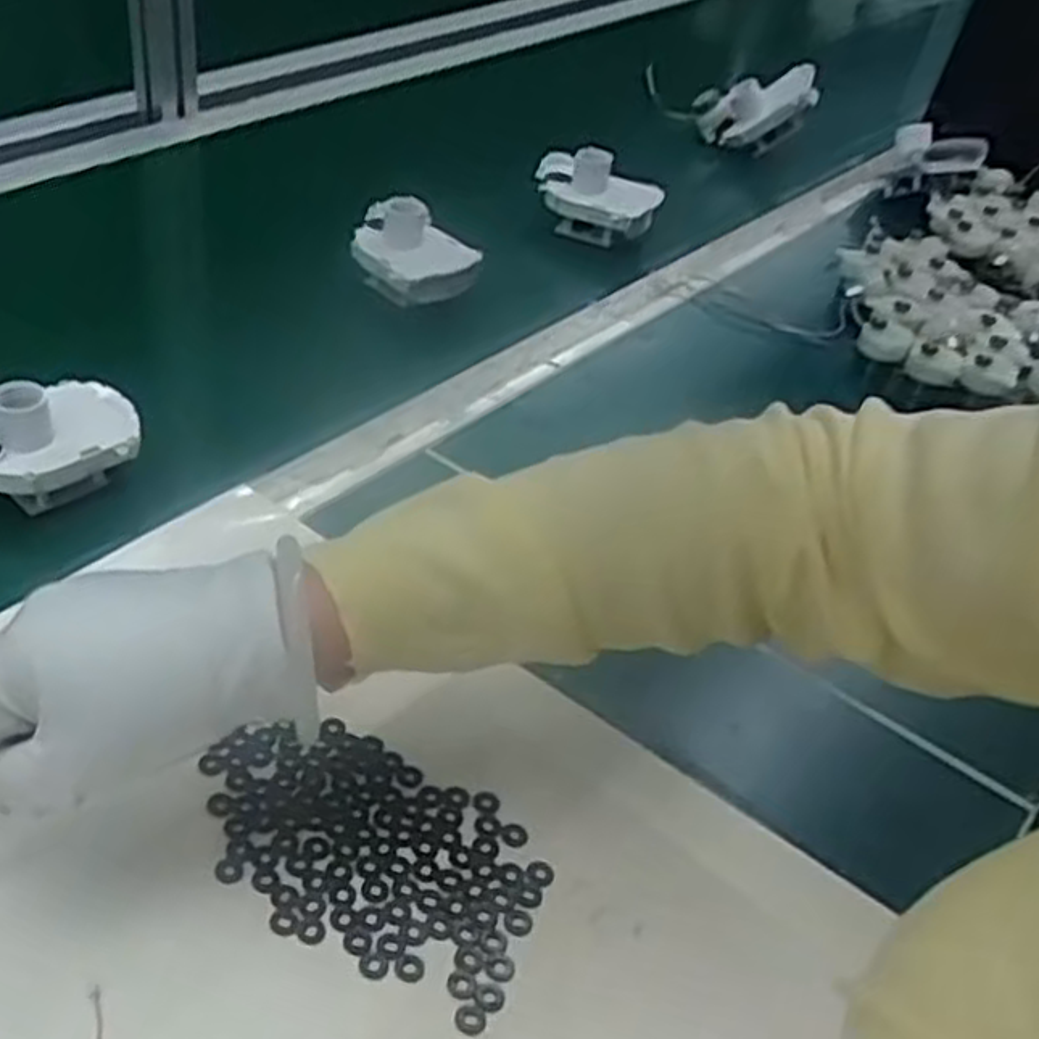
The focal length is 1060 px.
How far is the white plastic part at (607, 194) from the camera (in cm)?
83.5
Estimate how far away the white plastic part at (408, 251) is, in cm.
73.3
